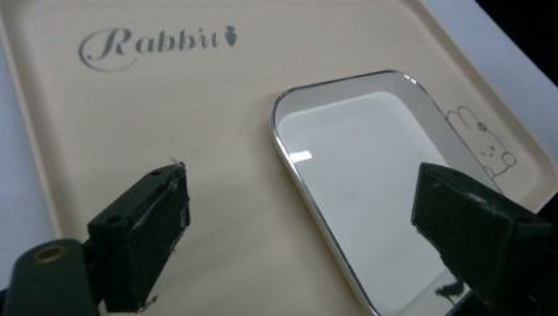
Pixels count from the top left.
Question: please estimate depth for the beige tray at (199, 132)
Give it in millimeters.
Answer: 165 millimeters

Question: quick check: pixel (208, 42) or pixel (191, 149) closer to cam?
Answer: pixel (191, 149)

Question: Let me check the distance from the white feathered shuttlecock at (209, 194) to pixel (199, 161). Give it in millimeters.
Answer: The camera can't see the white feathered shuttlecock from here.

